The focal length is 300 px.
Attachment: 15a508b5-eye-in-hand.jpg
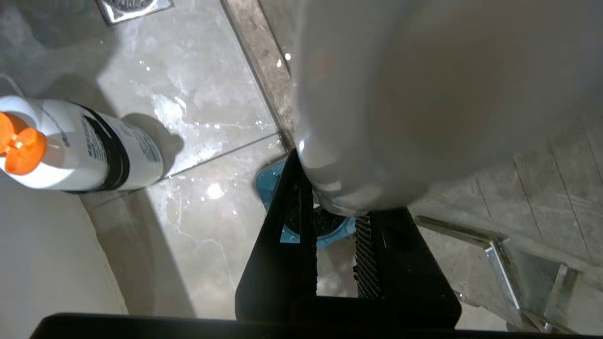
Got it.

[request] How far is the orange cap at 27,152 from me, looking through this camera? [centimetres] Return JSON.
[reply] {"result_cm": 18}
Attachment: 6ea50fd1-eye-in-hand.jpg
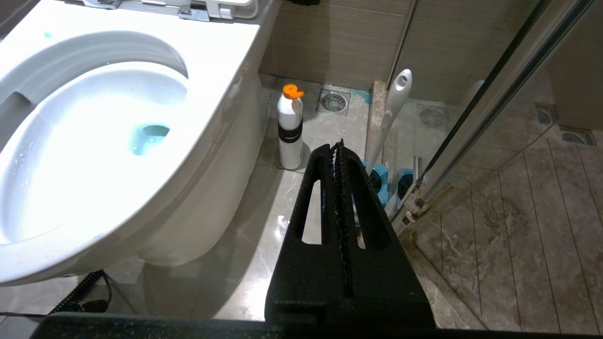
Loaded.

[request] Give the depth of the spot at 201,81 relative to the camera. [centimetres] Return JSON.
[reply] {"result_cm": 45}
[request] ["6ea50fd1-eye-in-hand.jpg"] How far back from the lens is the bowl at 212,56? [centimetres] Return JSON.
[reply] {"result_cm": 48}
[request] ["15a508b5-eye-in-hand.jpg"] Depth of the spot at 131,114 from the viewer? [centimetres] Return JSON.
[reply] {"result_cm": 44}
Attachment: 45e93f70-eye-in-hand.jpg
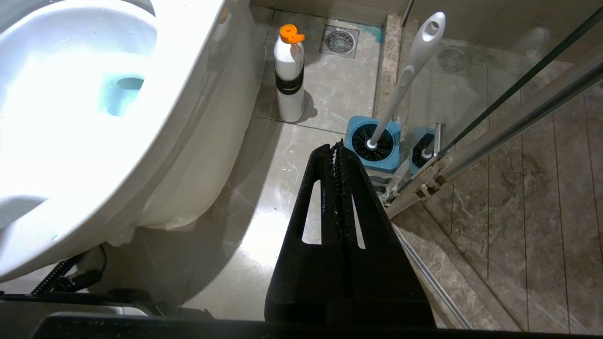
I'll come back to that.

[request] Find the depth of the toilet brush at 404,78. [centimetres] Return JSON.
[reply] {"result_cm": 38}
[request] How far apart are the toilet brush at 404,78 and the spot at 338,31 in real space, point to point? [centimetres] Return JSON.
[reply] {"result_cm": 55}
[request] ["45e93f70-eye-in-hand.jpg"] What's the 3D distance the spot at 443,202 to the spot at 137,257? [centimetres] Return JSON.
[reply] {"result_cm": 69}
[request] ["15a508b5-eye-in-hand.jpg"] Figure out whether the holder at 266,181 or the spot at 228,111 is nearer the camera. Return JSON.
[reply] {"result": "holder at 266,181"}
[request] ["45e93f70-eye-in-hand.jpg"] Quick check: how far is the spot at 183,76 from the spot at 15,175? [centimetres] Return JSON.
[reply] {"result_cm": 29}
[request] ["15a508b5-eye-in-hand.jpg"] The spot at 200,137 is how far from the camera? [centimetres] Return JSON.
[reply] {"result_cm": 46}
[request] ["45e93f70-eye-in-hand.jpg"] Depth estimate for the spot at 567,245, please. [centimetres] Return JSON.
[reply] {"result_cm": 67}
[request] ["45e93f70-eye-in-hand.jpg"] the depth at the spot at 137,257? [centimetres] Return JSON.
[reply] {"result_cm": 65}
